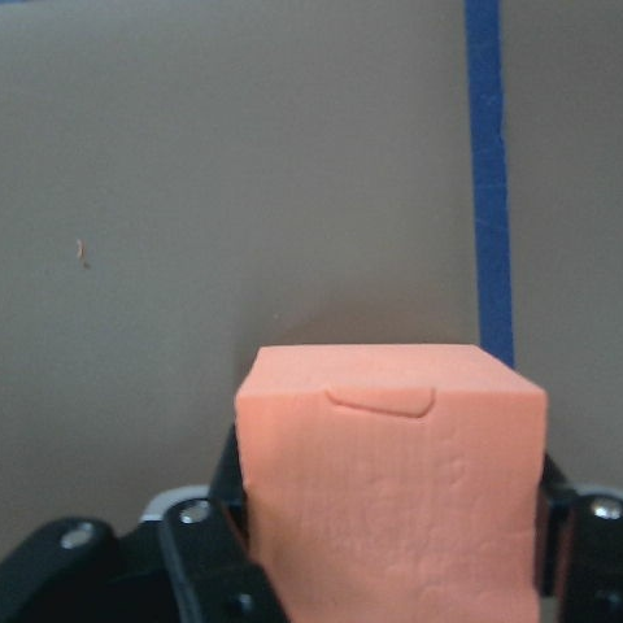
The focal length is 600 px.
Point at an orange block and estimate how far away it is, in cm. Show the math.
Location: (392, 460)
Endpoints: (244, 484), (537, 484)
Span in the image = 537 - 244 = 293 px
Physical span ≈ 5.8 cm
Distance from the camera = focal length * physical span / span in the image = 600 * 5.8 / 293 = 11.9 cm
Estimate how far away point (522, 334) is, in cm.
17.6
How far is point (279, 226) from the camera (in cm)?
17.0
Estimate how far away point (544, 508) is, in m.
0.116
